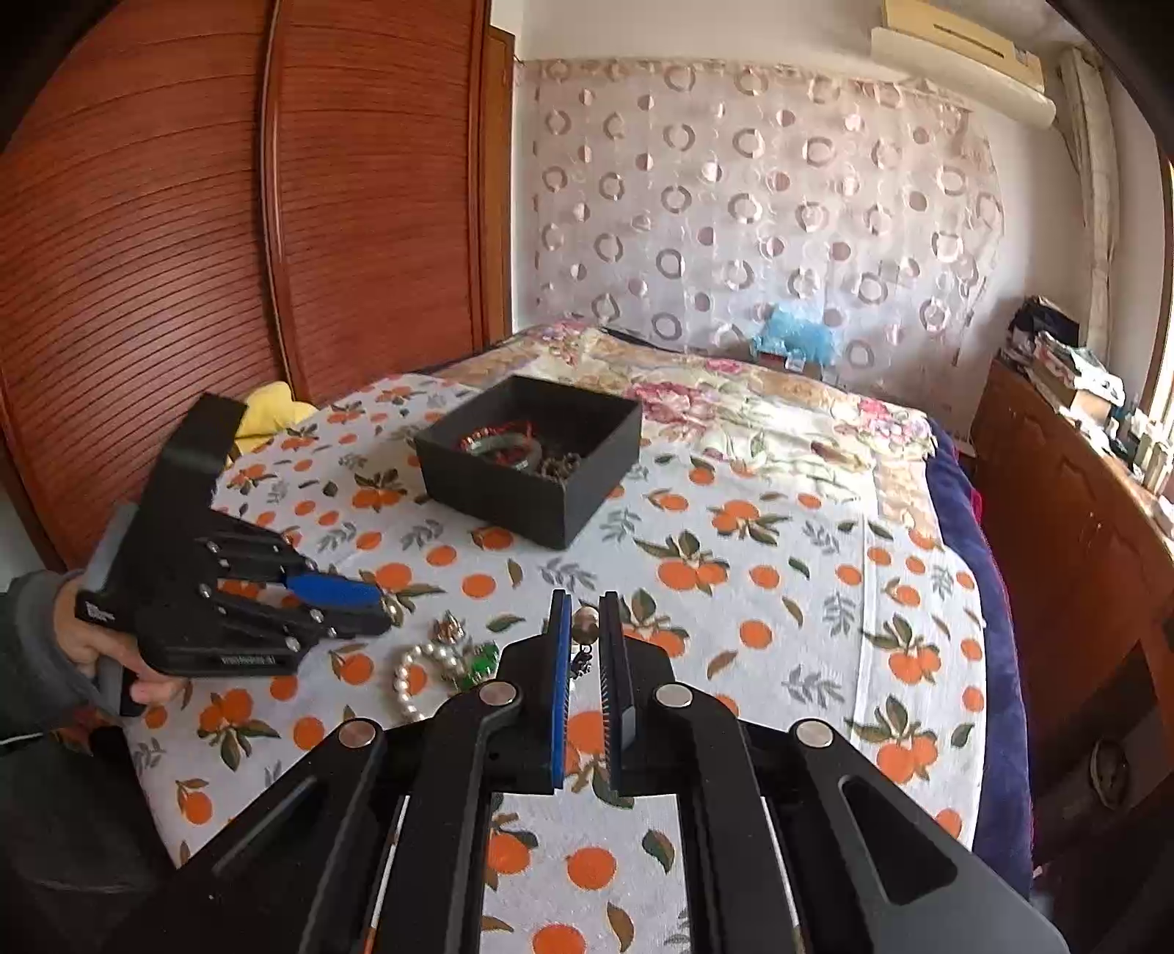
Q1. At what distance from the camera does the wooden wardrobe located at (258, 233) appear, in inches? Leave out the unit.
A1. 26.2

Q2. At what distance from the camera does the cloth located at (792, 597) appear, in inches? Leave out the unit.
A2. 10.4

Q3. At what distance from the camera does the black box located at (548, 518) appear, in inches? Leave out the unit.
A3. 11.2

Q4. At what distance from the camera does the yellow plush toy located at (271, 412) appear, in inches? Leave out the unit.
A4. 24.9

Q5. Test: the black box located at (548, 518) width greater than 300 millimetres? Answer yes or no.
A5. No.

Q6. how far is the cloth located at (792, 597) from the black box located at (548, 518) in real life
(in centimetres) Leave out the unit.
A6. 16.6

